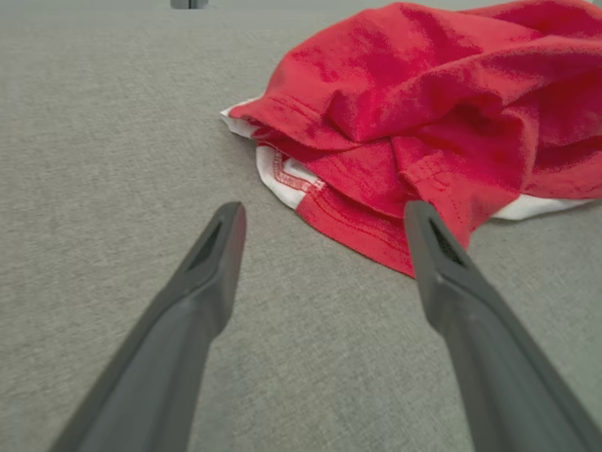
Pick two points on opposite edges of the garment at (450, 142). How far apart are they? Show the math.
Actual span ≈ 13.6 cm
Edge pixels: (395, 3), (483, 223)
Span in the image = sqrt((483 - 395)^2 + (223 - 3)^2) = 237 px
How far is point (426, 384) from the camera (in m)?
0.173
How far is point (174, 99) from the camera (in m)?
0.252
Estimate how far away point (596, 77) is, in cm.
22.1
